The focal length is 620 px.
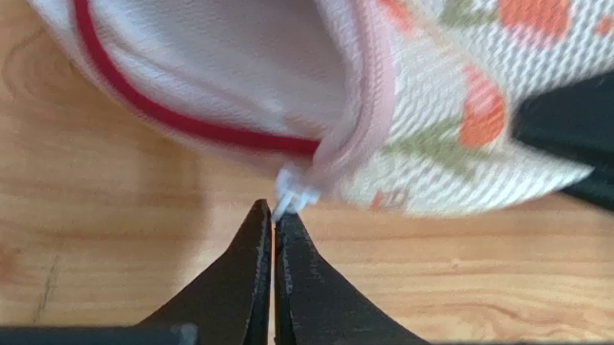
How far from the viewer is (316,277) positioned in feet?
0.33

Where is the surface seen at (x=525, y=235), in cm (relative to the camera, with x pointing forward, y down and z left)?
(23.3, 2.3, -8.0)

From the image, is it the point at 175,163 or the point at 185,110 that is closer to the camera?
the point at 185,110

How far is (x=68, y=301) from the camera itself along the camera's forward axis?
0.512 ft

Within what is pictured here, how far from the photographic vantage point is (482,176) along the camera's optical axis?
0.482 ft

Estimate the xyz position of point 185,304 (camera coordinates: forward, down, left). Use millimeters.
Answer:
(88, 19, 17)

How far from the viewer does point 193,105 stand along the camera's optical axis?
0.14 metres

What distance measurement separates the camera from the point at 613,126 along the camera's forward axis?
0.15 meters

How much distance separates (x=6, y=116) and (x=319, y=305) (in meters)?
0.10

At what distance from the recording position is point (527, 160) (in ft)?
0.50

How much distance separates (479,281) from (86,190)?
13.8cm

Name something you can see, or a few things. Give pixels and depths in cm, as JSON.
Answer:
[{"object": "thin red strap", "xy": [129, 81], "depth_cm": 13.9}]

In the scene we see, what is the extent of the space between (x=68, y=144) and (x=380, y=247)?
0.10m

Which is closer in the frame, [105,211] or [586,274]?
[105,211]

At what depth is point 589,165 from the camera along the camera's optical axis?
0.15 metres

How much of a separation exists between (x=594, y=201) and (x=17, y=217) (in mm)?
143

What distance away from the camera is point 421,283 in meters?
0.21

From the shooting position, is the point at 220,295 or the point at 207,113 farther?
the point at 207,113
